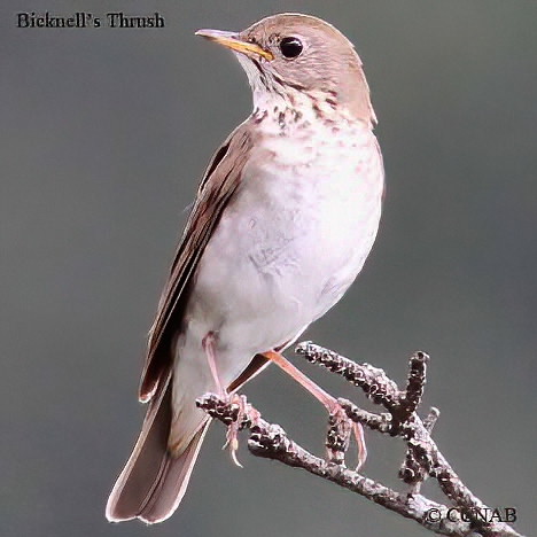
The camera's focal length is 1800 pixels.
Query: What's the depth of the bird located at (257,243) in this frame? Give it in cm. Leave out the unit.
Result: 53.7
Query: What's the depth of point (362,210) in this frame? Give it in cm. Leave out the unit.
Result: 53.1
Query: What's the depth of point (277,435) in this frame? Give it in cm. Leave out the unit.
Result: 48.9
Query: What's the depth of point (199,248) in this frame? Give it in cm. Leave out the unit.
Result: 55.4
